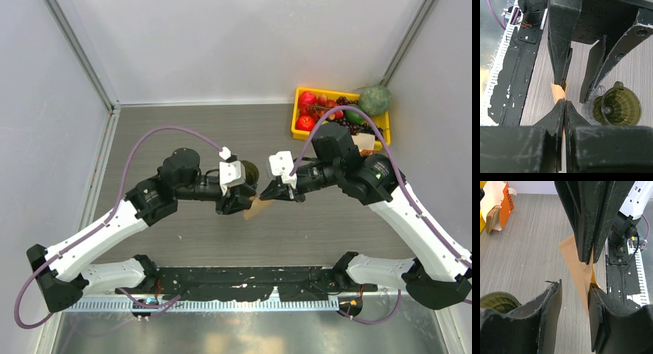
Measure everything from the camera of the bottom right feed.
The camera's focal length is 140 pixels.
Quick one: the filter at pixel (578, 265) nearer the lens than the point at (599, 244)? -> No.
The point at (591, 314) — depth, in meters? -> 0.11 meters.
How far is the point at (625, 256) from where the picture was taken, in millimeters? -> 483 millimeters.
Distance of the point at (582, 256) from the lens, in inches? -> 5 inches.
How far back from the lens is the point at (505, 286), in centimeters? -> 47 centimeters.
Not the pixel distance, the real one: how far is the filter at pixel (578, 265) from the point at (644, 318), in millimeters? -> 117 millimeters.
